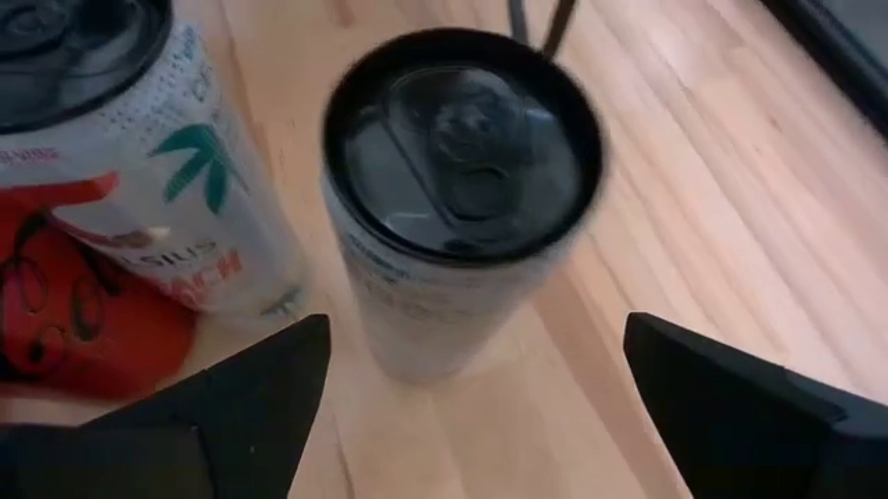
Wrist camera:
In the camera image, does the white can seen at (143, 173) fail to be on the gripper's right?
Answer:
Yes
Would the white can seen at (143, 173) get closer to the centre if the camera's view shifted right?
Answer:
No
